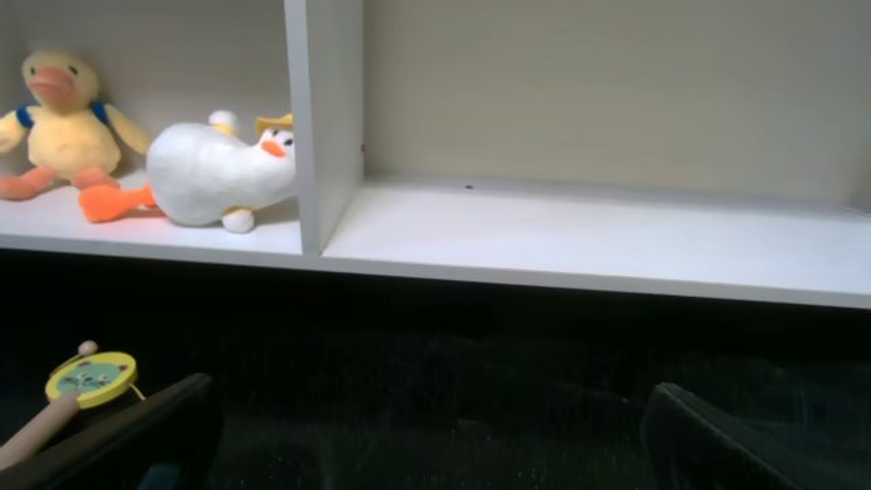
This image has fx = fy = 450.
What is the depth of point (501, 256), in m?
0.33
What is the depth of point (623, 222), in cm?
39.9
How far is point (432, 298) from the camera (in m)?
0.43
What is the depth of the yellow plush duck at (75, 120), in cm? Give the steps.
Actual size ≈ 11.3 cm
Opposite edges: (75, 57), (75, 185)
Size in pixels = 185 − 57 = 128 px
Depth = focal length × actual size ÷ size in pixels = 450 × 11.3 ÷ 128 = 39.7 cm
